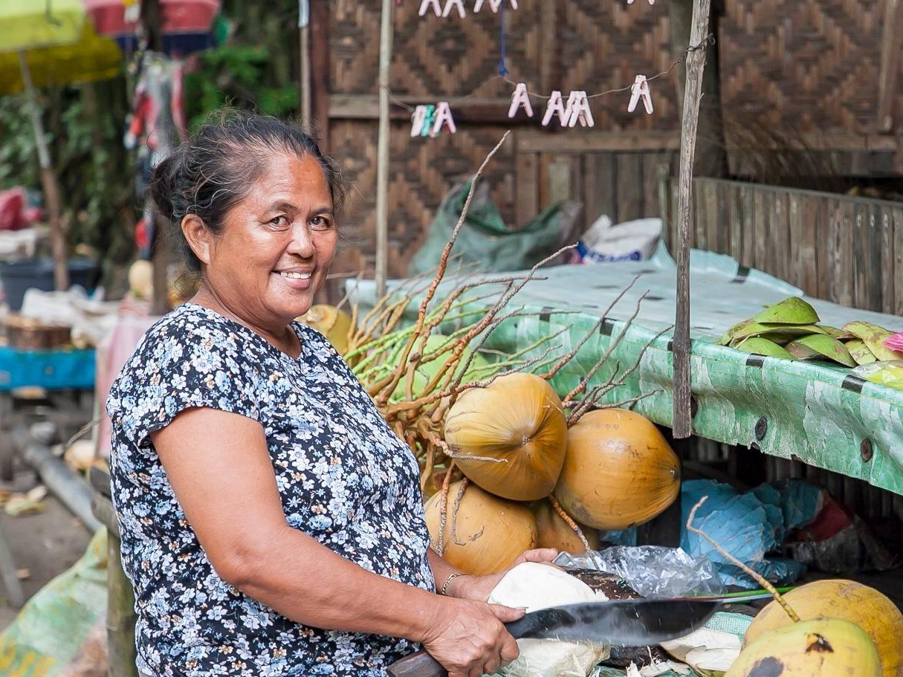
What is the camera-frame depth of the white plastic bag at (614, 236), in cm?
487.1
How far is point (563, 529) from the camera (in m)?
3.023
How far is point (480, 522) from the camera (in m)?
2.854
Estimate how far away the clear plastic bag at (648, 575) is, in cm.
275.6
